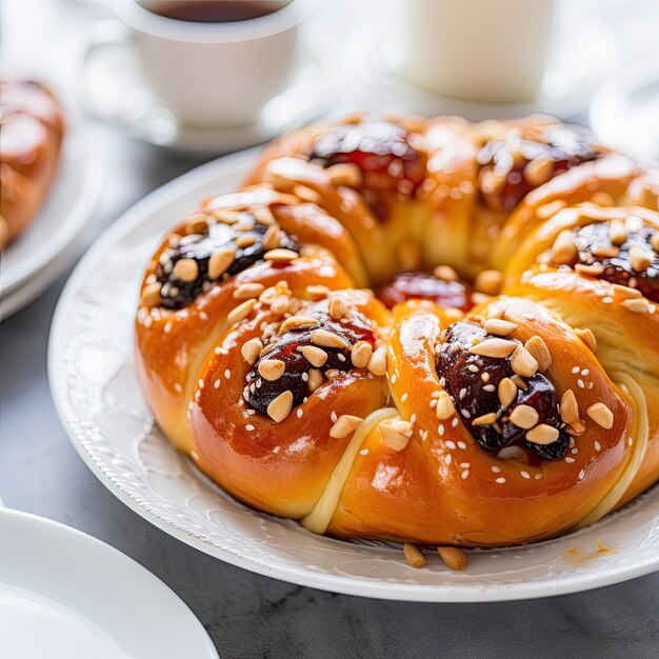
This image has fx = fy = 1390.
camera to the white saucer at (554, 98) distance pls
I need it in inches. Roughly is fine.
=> 31 in, roughly.
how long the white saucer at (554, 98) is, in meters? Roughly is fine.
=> Around 0.15 m, longest side.
